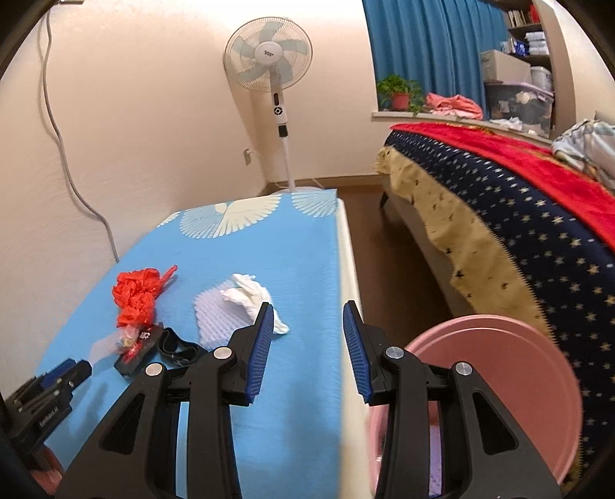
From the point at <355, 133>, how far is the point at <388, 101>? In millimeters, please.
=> About 459 millimeters.
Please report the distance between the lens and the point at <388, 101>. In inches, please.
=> Somewhere near 55.0 inches.
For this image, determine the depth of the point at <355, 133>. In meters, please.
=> It's 1.343 meters away.
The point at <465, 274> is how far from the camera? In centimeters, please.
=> I'd estimate 35.2 centimeters.
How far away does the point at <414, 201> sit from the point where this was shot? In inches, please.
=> Looks like 26.1 inches.
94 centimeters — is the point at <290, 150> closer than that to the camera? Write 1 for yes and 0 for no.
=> 0
